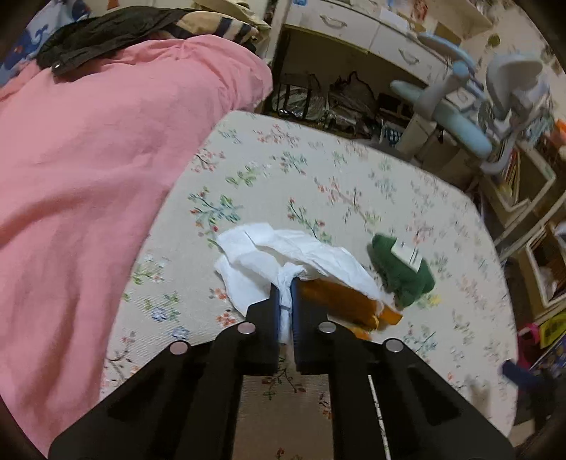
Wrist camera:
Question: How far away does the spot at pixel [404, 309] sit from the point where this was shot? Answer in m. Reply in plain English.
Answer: It's about 0.160 meters away.

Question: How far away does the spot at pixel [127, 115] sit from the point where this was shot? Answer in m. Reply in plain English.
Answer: It's about 0.157 meters away.

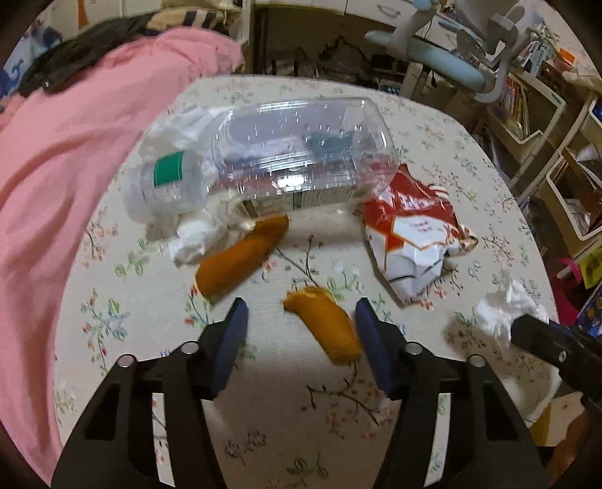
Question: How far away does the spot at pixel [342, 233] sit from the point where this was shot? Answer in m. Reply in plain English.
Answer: It's about 0.163 meters away.

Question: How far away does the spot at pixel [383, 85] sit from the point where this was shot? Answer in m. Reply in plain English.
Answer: It's about 1.121 meters away.

